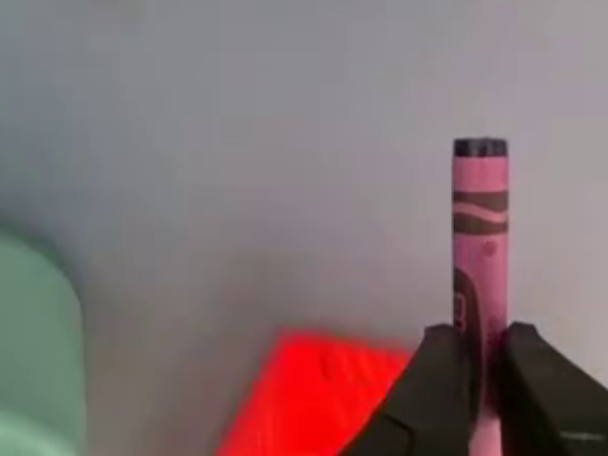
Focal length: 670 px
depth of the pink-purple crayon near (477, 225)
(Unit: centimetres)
9.3 centimetres
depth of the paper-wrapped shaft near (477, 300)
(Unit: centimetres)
9.5 centimetres
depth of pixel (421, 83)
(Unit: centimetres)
15.8 centimetres
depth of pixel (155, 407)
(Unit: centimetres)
21.5 centimetres
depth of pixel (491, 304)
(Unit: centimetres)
9.4 centimetres
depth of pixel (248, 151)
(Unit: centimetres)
16.4 centimetres
